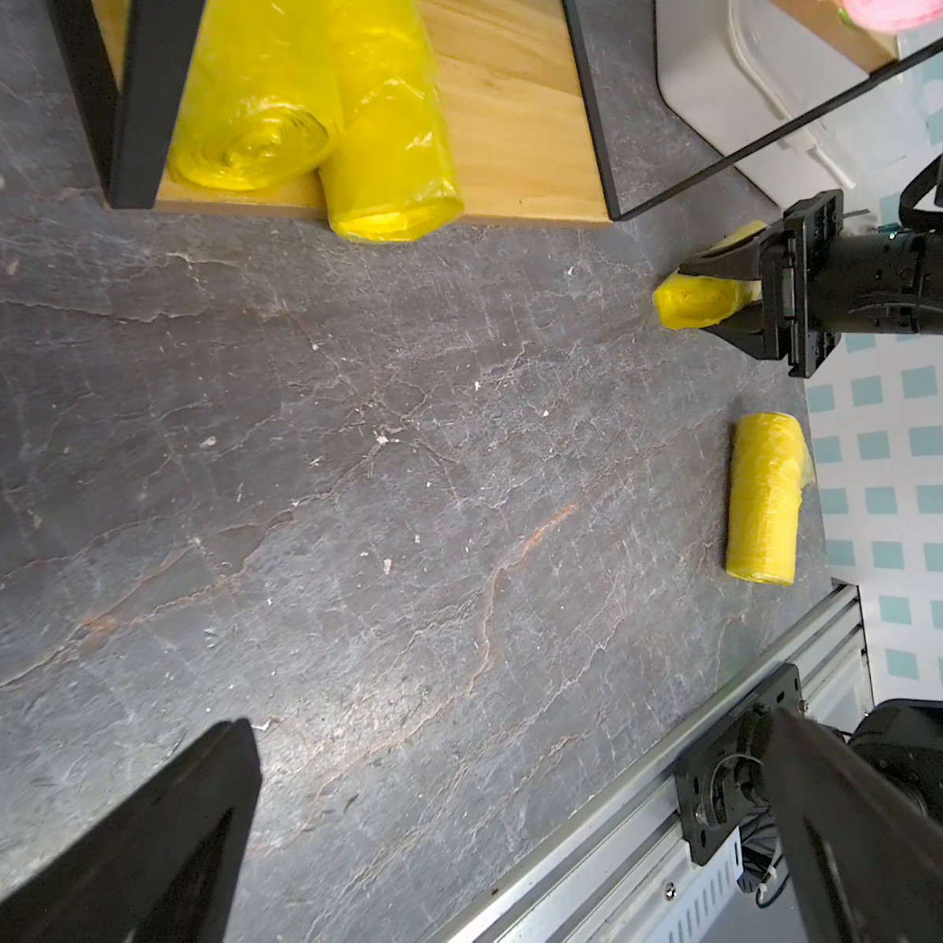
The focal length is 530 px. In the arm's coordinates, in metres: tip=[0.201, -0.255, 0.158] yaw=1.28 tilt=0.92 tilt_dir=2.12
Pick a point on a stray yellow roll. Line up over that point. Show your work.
Stray yellow roll: pixel (258, 109)
Spot straight below the gripper: (260, 649)
Error right in the image: about -0.029 m
Error up in the image: about 0.160 m
Image right, in the arm's axes = (cos(yaw), sin(yaw)) = (cos(1.28), sin(1.28)) = (0.287, 0.958)
Image up, in the arm's axes = (-sin(yaw), cos(yaw)) = (-0.958, 0.287)
Move = error right * image right + error up * image up = -0.029 * (0.287, 0.958) + 0.160 * (-0.958, 0.287) = (-0.162, 0.018) m
New position = tip + move = (0.201, -0.255) + (-0.162, 0.018) = (0.039, -0.237) m
Length of the move = sqrt((-0.162)^2 + 0.018^2) = 0.163 m
Lined up before moving (within 0.02 m)? 0.163 >= 0.02, so no
